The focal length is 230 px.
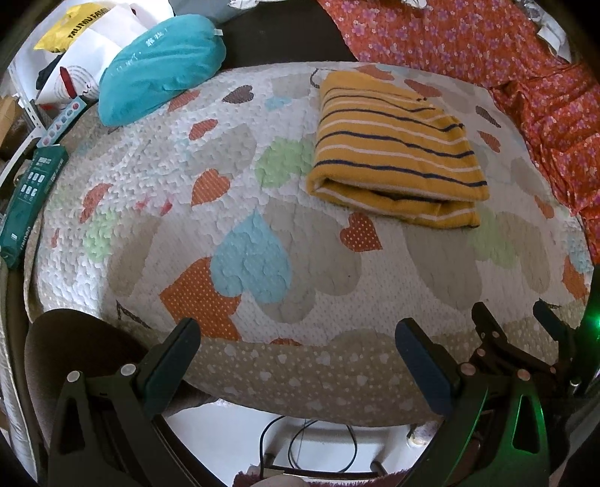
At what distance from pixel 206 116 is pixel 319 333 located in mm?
425

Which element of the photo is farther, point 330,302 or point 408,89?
point 408,89

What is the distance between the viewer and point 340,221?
230 mm

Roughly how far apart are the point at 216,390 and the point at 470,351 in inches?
10.81

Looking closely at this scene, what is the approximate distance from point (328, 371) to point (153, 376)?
0.16m

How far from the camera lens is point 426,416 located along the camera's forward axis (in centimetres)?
16.6

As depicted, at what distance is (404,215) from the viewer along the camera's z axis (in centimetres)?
21.3

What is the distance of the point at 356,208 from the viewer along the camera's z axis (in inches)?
8.78

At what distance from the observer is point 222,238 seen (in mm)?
236

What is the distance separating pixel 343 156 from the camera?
0.20 meters

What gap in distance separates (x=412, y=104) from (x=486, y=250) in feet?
0.70

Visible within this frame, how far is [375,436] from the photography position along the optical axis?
1.263 feet

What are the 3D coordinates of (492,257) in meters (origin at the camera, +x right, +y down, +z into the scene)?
(0.231, 0.007, 0.200)

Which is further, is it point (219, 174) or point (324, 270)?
point (219, 174)

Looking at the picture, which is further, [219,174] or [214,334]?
[219,174]

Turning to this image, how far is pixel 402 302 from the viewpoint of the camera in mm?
192

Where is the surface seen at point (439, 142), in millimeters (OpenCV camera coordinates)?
(165, -128, 209)

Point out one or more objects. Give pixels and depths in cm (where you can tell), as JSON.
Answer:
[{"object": "green box", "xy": [30, 195]}, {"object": "yellow garment", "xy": [393, 150], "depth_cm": 20.5}, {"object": "teal cushion", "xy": [161, 64]}, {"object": "heart-patterned quilt", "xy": [244, 210], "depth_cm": 24.9}]
